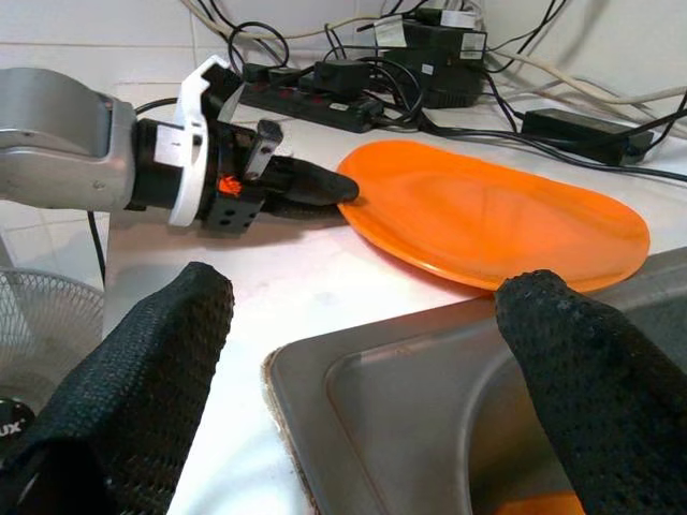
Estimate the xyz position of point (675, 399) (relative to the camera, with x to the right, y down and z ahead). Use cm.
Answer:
(4.7, 2.1, 6.0)

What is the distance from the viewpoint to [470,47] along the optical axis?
2.014ft

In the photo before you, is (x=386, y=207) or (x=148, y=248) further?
(x=386, y=207)

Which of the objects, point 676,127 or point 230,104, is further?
point 676,127

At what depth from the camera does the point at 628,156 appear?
45.5 centimetres

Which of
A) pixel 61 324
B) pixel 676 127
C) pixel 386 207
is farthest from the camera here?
pixel 61 324

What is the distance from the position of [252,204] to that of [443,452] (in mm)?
167

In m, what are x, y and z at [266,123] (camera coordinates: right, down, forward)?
(-0.041, -0.070, 0.232)

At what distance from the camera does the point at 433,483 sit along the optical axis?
140mm

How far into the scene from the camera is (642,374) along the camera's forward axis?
0.210 feet

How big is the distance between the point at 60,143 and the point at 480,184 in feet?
0.996

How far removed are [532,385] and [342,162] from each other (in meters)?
0.290

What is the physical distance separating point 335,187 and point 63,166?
155 millimetres

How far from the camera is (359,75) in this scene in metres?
0.524

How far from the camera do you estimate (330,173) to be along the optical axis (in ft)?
0.967

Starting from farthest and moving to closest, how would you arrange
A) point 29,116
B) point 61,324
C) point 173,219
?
point 61,324
point 173,219
point 29,116

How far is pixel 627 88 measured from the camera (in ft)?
1.635

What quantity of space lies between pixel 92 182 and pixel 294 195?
0.375ft

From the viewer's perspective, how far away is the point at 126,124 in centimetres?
22.7

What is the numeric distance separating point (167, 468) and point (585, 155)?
52.9 centimetres

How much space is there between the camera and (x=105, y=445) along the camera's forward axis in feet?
0.180

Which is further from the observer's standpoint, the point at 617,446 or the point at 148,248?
the point at 148,248

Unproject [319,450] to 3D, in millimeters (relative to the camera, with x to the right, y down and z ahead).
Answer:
(-8, 67, 145)
